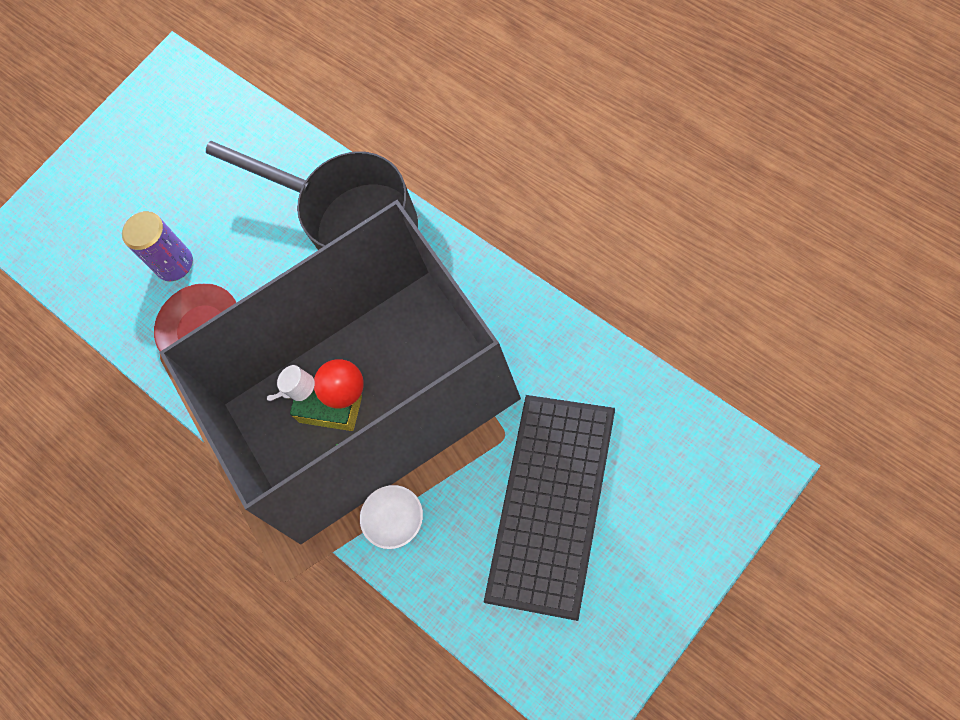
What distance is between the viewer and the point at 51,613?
2340 mm

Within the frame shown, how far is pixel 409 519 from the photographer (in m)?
1.543

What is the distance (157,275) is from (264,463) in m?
0.372

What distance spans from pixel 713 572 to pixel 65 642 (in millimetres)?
1503

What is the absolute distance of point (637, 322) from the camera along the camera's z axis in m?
2.360

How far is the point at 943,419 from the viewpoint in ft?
7.150

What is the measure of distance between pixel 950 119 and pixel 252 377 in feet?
5.518

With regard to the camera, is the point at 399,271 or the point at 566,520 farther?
the point at 399,271

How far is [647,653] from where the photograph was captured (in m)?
1.430

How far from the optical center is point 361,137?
2.649 m

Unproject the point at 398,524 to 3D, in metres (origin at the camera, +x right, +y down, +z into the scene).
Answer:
(-0.115, 0.233, 1.543)

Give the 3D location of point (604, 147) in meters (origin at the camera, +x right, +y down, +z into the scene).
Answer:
(0.289, -0.494, 2.529)

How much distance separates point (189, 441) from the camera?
2.433 meters

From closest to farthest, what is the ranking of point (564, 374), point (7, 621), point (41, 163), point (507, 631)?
point (507, 631), point (564, 374), point (7, 621), point (41, 163)

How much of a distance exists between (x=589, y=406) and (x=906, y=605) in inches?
36.38

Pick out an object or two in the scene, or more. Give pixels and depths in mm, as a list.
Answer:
- keyboard (550,507): 1503 mm
- cylinder (295,383): 1512 mm

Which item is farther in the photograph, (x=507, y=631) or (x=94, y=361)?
(x=94, y=361)

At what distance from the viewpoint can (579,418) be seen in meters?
1.545
